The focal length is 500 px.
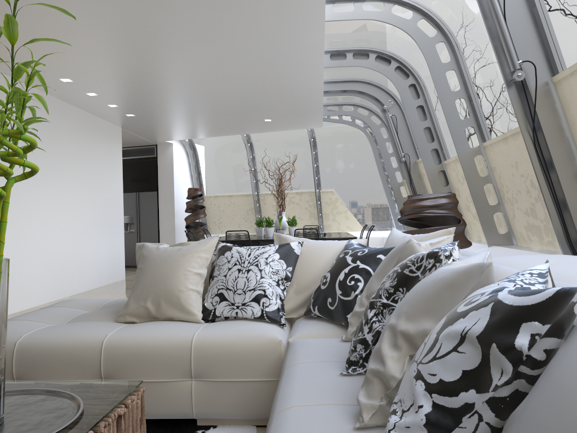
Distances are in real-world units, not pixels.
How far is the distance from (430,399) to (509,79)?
3039 millimetres

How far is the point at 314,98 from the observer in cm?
768

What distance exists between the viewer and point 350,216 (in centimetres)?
1171

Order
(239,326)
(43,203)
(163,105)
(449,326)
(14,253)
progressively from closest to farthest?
(449,326) → (239,326) → (14,253) → (43,203) → (163,105)

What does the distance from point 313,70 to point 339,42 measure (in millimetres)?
491

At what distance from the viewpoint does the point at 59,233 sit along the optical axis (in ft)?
23.7

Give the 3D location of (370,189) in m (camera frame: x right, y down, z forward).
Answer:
(1.88, -0.63, 11.46)

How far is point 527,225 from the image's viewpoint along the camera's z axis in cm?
445

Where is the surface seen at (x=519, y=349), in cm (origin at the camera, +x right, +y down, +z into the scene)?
(38, 22, 81)

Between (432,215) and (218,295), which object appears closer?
(218,295)

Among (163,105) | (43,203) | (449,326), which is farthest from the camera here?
(163,105)

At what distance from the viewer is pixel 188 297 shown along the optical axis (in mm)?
2824

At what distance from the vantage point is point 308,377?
69.8 inches

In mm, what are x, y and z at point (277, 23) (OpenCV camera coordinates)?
(-104, -1823, 4734)

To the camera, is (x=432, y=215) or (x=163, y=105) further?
(x=163, y=105)

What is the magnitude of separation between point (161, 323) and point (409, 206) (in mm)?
2349

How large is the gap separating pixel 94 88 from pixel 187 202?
461 cm

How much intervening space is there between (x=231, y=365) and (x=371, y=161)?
930 cm

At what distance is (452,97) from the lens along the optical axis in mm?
4938

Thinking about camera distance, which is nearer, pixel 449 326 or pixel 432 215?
pixel 449 326

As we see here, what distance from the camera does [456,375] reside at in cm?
92

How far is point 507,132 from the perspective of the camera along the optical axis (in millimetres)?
4182

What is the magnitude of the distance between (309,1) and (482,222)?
2647mm
